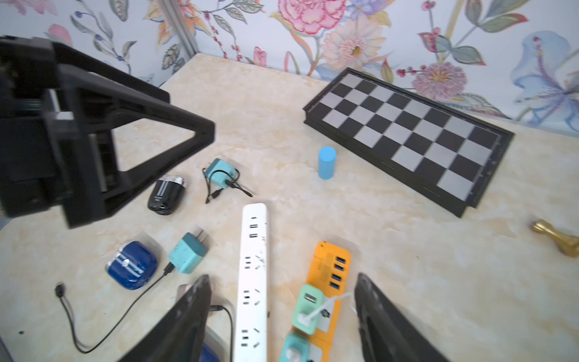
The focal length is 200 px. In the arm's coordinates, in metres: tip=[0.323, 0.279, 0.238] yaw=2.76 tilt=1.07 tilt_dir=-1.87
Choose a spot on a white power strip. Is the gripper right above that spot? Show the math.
White power strip: pixel (250, 351)
Going straight down, the gripper lands at: (302, 308)
Offset right in the image ~ -0.067 m
Offset up in the image ~ -0.039 m
Image right, in the arm's axes = (cos(yaw), sin(yaw)) = (cos(2.76), sin(2.76)) = (-0.928, 0.372)
Image up, in the arm's axes = (-sin(yaw), cos(yaw)) = (-0.372, -0.928)
Move = offset right * image right + offset up * image up = -0.067 * (-0.928, 0.372) + (-0.039) * (-0.372, -0.928) = (0.077, 0.011) m
New position = tip + move = (0.323, 0.279) + (0.077, 0.011) = (0.400, 0.290) m
Length of the move = sqrt(0.077**2 + 0.011**2) = 0.078 m
Lined up (within 0.02 m)? 0.078 >= 0.02, so no
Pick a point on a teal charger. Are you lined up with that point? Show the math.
Teal charger: pixel (188, 254)
Going straight down, the gripper lands at: (302, 308)
Offset right in the image ~ -0.177 m
Offset up in the image ~ 0.068 m
Image right, in the arm's axes = (cos(yaw), sin(yaw)) = (cos(2.76), sin(2.76)) = (-0.928, 0.372)
Image up, in the arm's axes = (-sin(yaw), cos(yaw)) = (-0.372, -0.928)
Move = offset right * image right + offset up * image up = -0.177 * (-0.928, 0.372) + 0.068 * (-0.372, -0.928) = (0.139, -0.129) m
New position = tip + move = (0.323, 0.279) + (0.139, -0.129) = (0.462, 0.150) m
Length of the move = sqrt(0.139**2 + (-0.129)**2) = 0.190 m
Lined up (within 0.02 m)? 0.190 >= 0.02, so no
